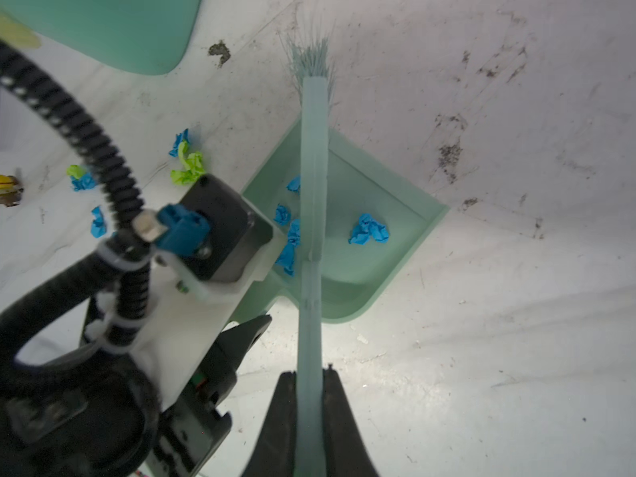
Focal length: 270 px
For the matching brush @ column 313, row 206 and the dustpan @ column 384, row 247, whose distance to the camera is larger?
The dustpan
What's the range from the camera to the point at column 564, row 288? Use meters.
Roughly 0.185 m
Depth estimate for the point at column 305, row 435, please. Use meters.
Roughly 0.074 m
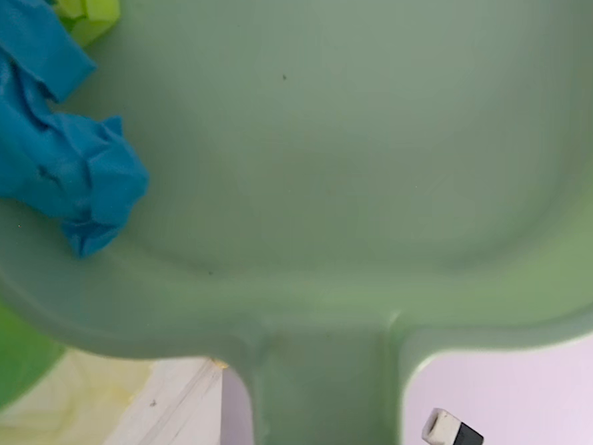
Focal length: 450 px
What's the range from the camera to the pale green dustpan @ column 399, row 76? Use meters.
Roughly 0.097 m
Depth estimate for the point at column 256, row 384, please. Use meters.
Roughly 0.075 m
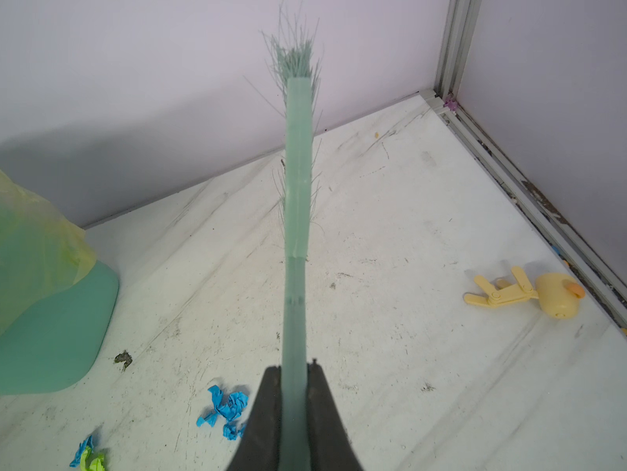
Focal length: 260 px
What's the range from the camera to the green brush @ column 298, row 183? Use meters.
Roughly 0.096 m
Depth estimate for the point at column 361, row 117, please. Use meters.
Roughly 0.499 m
